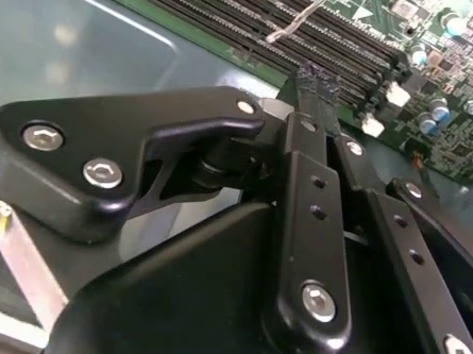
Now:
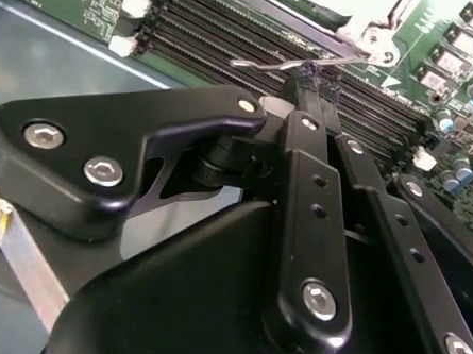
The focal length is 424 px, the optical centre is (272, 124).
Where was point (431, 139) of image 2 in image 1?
[403, 72]
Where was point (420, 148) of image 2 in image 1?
[393, 83]
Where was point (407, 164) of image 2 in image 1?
[380, 101]
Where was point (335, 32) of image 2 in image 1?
out of view
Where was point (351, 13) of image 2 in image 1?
out of view
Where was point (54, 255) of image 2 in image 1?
on the gripper
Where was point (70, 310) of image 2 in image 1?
on the gripper
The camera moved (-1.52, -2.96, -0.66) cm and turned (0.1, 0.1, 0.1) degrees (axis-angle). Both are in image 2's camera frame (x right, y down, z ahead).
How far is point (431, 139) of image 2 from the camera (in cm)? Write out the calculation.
Match in image 1: (403, 72)
Lens distortion: small
Without the rotation = (403, 72) rotated by (-0.1, -0.1, -0.1) degrees = (402, 73)
Parallax in y = 73 − 139 = -66 px
Pixels from centre = 73 − 124 = -51 px
Depth = (focal length × move down − pixels from centre × move ahead) / parallax = (424 × (-2.96) − (-51) × (-0.66)) / (-66) = (-1255.04 − 33.66) / (-66) = -1288.7 / (-66) = 19.5 cm
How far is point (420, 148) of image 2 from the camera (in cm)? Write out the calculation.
Match in image 1: (393, 83)
Lens distortion: small
Without the rotation = (393, 83) rotated by (-0.1, -0.1, -0.1) degrees = (392, 84)
Parallax in y = 84 − 148 = -64 px
Pixels from centre = 84 − 124 = -40 px
Depth = (focal length × move down − pixels from centre × move ahead) / parallax = (424 × (-2.96) − (-40) × (-0.66)) / (-64) = (-1255.04 − 26.4) / (-64) = -1281.44 / (-64) = 20.0 cm
